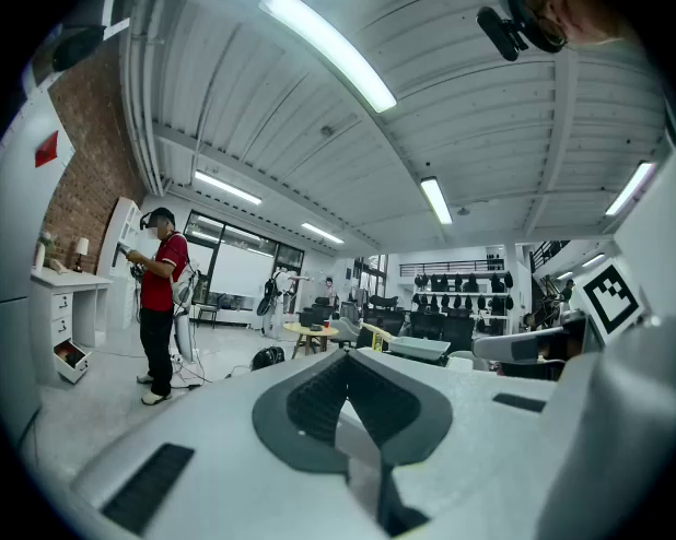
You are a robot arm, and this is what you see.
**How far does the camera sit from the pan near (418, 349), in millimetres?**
~460 millimetres

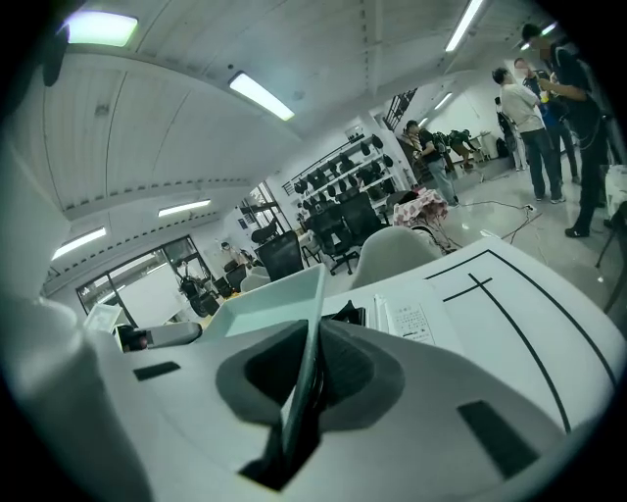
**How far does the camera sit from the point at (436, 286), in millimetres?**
~219 millimetres

